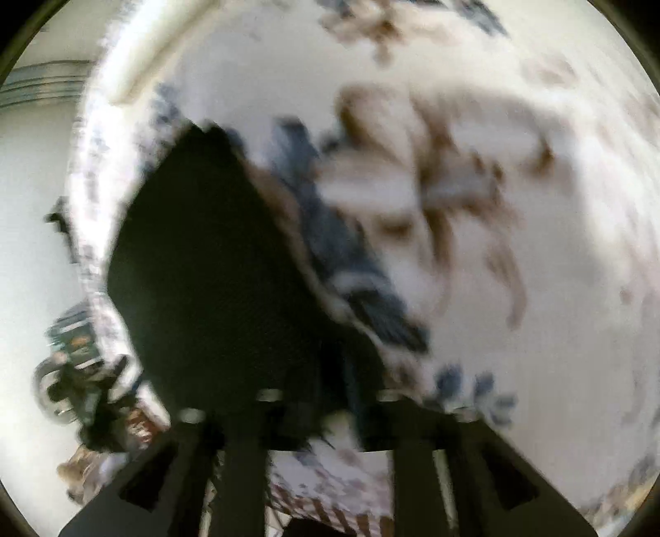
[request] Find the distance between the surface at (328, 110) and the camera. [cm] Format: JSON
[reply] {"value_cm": 6.6}
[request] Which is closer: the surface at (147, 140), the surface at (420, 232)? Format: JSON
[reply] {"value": "surface at (420, 232)"}
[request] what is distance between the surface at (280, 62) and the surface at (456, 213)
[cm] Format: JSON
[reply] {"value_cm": 8.0}
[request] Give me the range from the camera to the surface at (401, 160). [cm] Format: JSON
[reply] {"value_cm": 6.3}
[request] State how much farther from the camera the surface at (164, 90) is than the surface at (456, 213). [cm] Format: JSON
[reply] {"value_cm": 2.9}
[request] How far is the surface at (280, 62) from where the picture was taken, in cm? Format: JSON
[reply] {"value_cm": 6.6}
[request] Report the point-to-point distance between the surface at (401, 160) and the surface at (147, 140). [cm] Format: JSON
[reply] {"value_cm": 13.8}
